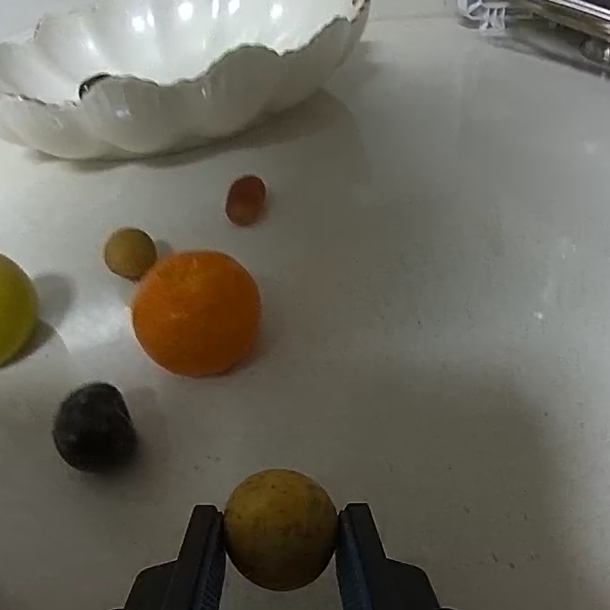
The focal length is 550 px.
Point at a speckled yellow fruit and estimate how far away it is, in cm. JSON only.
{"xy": [279, 517], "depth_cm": 11.1}
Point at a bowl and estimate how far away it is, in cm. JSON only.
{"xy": [180, 67], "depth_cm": 39.7}
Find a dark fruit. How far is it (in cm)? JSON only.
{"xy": [95, 437], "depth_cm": 16.1}
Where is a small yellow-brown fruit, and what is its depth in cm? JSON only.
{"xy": [130, 251], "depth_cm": 22.6}
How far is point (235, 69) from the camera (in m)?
0.236
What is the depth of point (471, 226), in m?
0.240
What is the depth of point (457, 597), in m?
0.139
